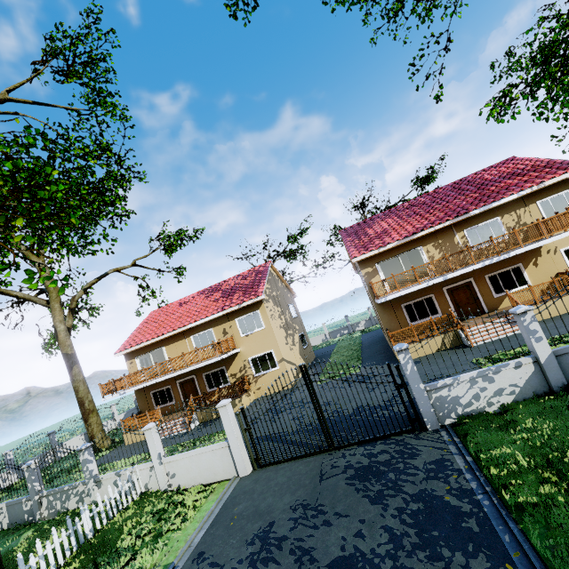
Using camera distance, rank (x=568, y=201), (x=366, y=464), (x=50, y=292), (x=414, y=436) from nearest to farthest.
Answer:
(x=366, y=464) < (x=414, y=436) < (x=568, y=201) < (x=50, y=292)

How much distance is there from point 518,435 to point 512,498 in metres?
2.07

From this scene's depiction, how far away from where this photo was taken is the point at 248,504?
793 centimetres

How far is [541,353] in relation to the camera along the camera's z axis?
303 inches

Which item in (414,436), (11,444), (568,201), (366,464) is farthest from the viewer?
(11,444)

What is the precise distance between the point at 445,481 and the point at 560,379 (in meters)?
4.46

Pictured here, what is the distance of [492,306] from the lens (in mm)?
16844

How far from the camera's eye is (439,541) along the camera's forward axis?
484cm

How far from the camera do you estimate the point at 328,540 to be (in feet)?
18.7

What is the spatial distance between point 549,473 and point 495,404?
3023mm

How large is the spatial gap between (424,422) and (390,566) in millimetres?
4924

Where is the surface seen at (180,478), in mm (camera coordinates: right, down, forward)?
(-3803, 7132, 10445)

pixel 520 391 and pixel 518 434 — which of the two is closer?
pixel 518 434

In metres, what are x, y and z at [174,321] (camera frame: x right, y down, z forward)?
(-8.91, 2.99, 23.09)

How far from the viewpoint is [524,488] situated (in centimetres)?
515

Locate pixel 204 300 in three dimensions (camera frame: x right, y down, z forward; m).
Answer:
(-6.76, 1.40, 24.17)

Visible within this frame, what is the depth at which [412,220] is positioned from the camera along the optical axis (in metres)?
19.2

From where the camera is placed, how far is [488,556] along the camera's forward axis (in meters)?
4.35

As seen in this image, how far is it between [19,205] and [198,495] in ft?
32.4

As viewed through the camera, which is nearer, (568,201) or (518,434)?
(518,434)

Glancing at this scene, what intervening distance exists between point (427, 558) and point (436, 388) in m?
4.58

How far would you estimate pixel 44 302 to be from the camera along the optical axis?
22.8m

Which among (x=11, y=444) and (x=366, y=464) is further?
(x=11, y=444)
